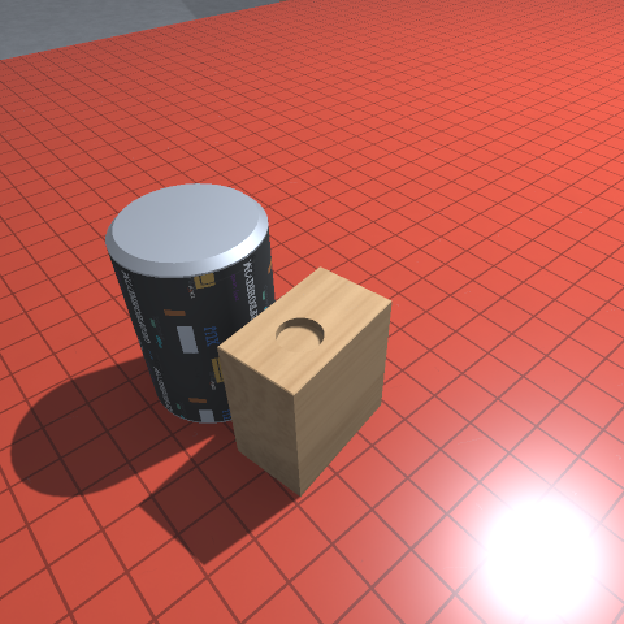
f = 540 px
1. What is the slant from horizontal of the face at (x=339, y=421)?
90 deg
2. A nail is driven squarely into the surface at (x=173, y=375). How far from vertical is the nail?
90 deg
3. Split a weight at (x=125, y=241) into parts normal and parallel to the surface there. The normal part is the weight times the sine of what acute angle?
89 deg
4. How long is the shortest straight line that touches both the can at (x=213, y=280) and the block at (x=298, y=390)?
0.8 cm
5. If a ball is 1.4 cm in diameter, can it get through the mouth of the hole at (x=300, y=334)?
yes
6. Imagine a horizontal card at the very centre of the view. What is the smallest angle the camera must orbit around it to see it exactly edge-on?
43 deg
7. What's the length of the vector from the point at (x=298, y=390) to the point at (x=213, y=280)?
6.0 cm
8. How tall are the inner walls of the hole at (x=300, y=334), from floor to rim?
0.4 cm
